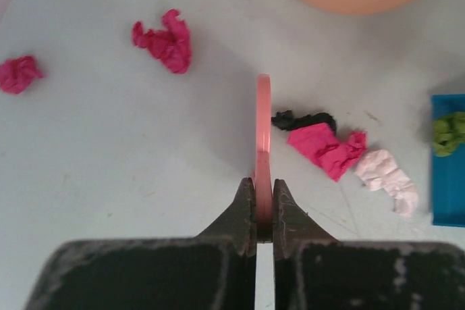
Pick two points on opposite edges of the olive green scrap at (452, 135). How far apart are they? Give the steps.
Physical size ≈ 3.5 cm
Edge pixels: (451, 114), (454, 151)
Size in the image = √((454 − 451)² + (151 − 114)²) = 37 px
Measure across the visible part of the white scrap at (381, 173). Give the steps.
Physical size ≈ 7.6 cm
Edge pixels: (364, 153), (413, 211)
Size in the image = √((413 − 364)² + (211 − 153)²) = 76 px
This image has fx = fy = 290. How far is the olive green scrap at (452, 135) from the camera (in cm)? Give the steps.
Distance = focal length × physical size ÷ size in the image = 290 × 3.5 ÷ 37 = 27.4 cm
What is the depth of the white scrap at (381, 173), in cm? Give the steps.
Distance = focal length × physical size ÷ size in the image = 290 × 7.6 ÷ 76 = 29.0 cm
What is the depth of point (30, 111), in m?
0.344
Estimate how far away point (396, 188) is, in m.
0.292
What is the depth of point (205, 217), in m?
0.322
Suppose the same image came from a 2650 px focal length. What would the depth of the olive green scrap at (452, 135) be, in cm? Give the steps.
Distance = focal length × physical size ÷ size in the image = 2650 × 3.5 ÷ 37 = 250.7 cm
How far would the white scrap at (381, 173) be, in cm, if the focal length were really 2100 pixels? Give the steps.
Distance = focal length × physical size ÷ size in the image = 2100 × 7.6 ÷ 76 = 210.0 cm
